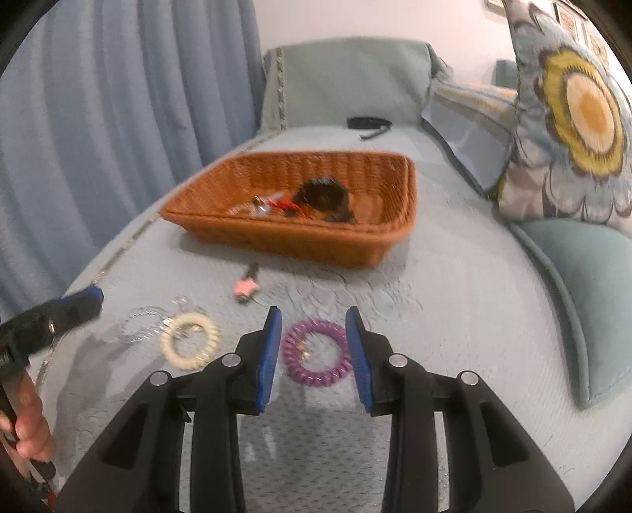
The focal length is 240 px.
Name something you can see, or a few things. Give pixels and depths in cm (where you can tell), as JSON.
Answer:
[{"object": "clear beaded bracelet", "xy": [140, 324]}, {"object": "purple coil ring", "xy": [318, 352]}, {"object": "black strap", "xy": [369, 124], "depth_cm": 85.0}, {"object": "teal cushion", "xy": [584, 291]}, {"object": "pink charm", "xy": [245, 289], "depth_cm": 21.3}, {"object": "cream coil ring", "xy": [190, 345]}]

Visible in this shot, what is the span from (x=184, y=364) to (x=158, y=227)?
30.8 cm

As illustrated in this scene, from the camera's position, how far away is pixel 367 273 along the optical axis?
229 millimetres

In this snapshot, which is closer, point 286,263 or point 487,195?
point 286,263

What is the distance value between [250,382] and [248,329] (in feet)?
0.43

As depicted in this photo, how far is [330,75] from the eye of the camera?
2.864 feet

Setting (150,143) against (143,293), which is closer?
(143,293)

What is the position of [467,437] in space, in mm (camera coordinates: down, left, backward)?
(50, -42, -43)

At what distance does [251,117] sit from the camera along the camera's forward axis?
1.05 metres

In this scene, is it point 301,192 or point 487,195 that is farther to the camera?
point 487,195

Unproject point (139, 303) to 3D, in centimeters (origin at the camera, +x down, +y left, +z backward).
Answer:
(5.5, 20.6, -22.8)

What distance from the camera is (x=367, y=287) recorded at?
216 millimetres

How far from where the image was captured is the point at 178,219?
238 mm

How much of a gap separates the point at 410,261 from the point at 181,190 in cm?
30.5

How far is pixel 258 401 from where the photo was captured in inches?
2.51

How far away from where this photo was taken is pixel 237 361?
76 mm

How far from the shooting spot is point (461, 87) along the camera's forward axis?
52.9cm

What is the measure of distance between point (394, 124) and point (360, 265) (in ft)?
2.95
